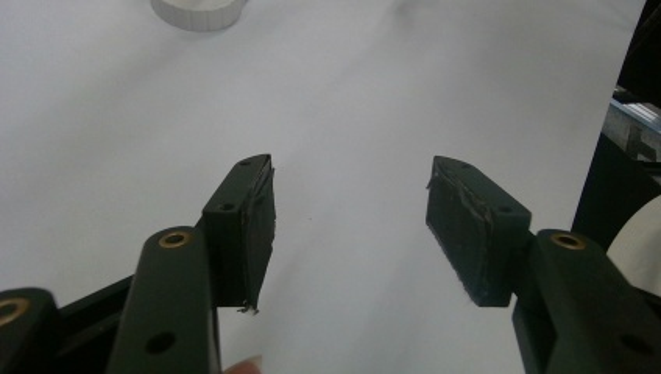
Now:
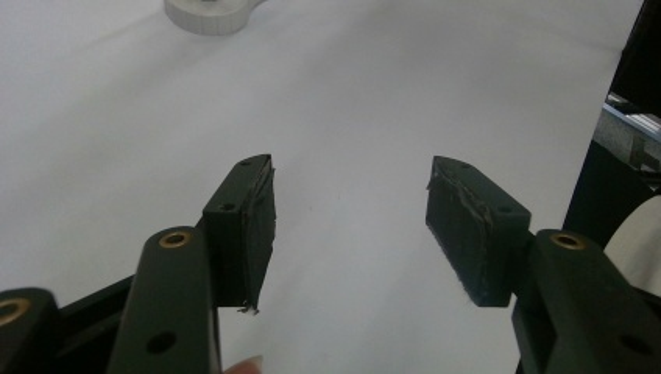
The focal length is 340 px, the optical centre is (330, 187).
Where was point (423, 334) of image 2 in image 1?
[430, 345]
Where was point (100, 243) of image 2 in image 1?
[87, 259]
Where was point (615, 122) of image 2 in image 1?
[612, 111]
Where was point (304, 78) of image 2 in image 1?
[301, 76]
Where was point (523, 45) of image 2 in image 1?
[526, 37]
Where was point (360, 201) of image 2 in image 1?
[363, 206]
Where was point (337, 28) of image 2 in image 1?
[334, 22]
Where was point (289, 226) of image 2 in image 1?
[288, 235]
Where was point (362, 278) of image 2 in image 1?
[366, 288]
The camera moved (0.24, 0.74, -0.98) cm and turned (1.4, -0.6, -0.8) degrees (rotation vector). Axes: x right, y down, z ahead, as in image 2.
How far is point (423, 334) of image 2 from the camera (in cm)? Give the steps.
Same point in image 1: (430, 345)
Lens distortion: small
With the camera's turn undone = (430, 345) rotated by (-1.4, 0.6, 0.8) degrees = (433, 357)
Disparity in y = 357 - 334 = 23 px
Pixels from centre = 357 - 187 = 170 px
Depth = (focal length * move down - pixels from centre * move ahead) / disparity = (340 * 0.74 - 170 * (-0.98)) / 23 = (251.6 - (-166.6)) / 23 = 418.2 / 23 = 18.2 cm
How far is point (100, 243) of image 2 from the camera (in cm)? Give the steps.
Same point in image 1: (87, 259)
Lens distortion: small
With the camera's turn undone = (87, 259) rotated by (-1.4, 0.6, 0.8) degrees = (90, 264)
Disparity in y = 264 - 243 = 21 px
Pixels from centre = 264 - 187 = 77 px
Depth = (focal length * move down - pixels from centre * move ahead) / disparity = (340 * 0.74 - 77 * (-0.98)) / 21 = (251.6 - (-75.46)) / 21 = 327.06 / 21 = 15.6 cm
